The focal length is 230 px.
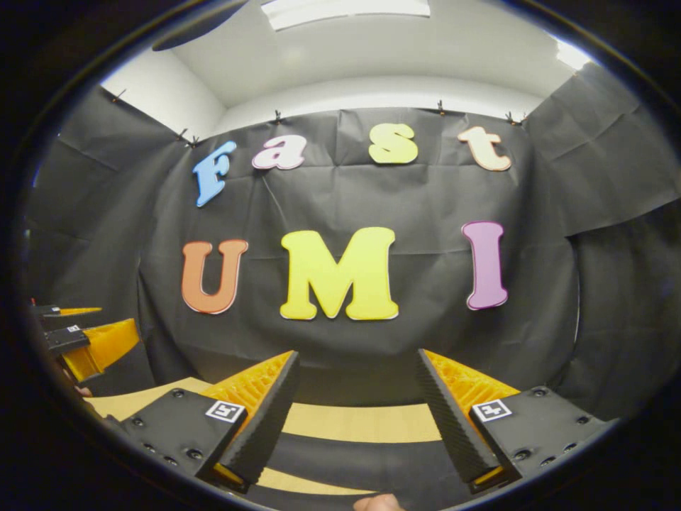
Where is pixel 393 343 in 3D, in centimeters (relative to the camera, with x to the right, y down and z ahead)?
(15.8, 30.6, 63.4)

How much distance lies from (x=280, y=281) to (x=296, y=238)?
178mm

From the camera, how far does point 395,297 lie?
0.682 m

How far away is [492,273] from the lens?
2.140 ft

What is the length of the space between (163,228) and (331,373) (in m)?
0.928

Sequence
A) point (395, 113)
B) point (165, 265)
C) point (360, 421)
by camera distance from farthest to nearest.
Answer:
1. point (395, 113)
2. point (165, 265)
3. point (360, 421)

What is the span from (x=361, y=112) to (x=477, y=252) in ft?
2.954

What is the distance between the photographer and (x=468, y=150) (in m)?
0.840

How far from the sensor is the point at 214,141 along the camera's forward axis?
900 mm

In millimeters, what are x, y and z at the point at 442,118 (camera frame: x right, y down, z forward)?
(517, -829, 912)

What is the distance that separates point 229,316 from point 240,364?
211 mm

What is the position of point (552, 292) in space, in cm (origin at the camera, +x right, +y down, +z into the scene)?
(81.9, 15.6, 58.5)

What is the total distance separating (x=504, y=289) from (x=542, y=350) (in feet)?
1.135

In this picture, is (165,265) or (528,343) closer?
(528,343)

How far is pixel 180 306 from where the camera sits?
696mm

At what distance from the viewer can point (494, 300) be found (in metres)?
0.627

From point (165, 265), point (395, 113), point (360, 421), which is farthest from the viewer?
point (395, 113)

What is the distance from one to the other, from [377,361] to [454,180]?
2.687 ft

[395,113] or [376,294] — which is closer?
[376,294]

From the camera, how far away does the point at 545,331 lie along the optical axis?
1.811 feet

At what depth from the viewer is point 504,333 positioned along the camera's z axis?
602 mm

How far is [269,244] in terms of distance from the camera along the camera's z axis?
2.628 feet
